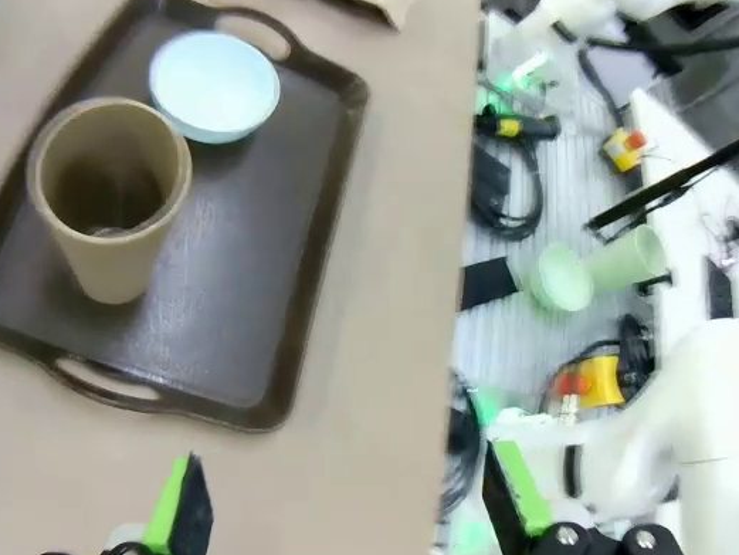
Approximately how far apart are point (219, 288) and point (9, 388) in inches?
7.58

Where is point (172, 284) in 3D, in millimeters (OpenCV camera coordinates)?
(-161, 4, 400)

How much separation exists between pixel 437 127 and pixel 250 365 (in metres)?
0.372

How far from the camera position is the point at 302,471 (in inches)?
15.78

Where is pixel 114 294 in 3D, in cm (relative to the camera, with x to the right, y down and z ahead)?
(-18.1, 1.0, 33.5)

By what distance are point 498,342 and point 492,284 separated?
0.086 metres

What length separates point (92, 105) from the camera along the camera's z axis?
0.816ft

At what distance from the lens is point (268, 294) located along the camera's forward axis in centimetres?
43.8

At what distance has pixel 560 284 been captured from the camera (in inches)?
30.05

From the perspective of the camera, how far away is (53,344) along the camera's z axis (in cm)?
34.1

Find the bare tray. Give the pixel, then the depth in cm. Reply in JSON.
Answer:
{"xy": [230, 311], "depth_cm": 41.7}

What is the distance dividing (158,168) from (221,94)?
0.478 ft

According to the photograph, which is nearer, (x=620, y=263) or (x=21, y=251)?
(x=21, y=251)

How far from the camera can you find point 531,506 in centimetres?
11.2

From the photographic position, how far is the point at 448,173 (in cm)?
59.2

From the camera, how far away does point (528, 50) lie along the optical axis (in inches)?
35.68

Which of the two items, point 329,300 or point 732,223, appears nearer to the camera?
point 329,300

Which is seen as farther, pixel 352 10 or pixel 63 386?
pixel 352 10
